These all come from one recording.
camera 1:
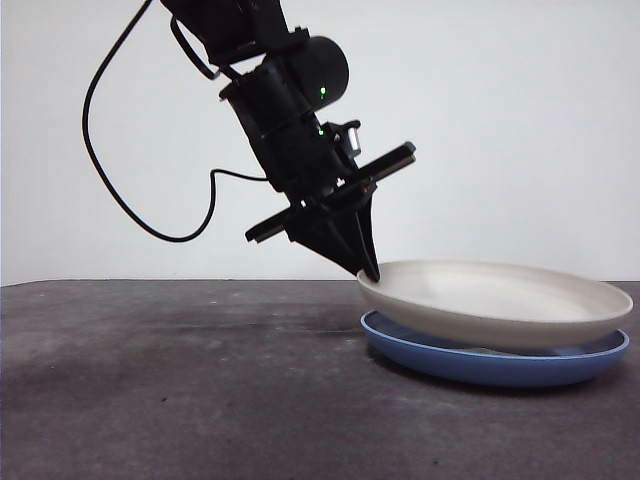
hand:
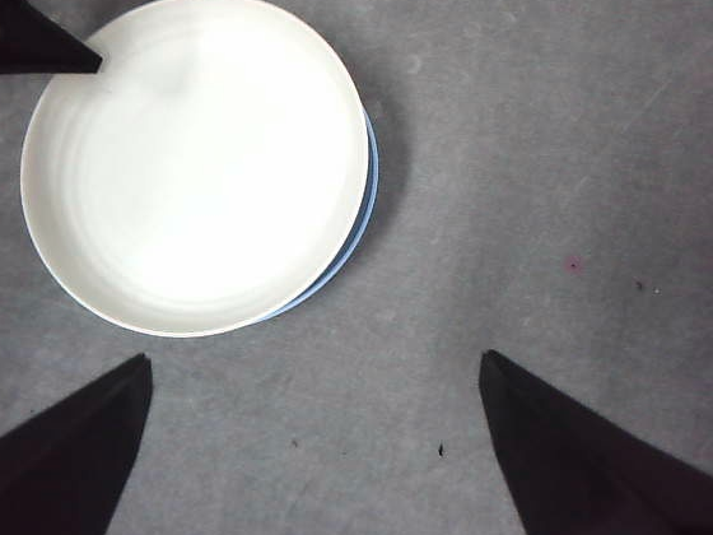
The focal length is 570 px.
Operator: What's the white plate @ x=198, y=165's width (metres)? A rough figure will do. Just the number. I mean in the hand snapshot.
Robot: 0.21
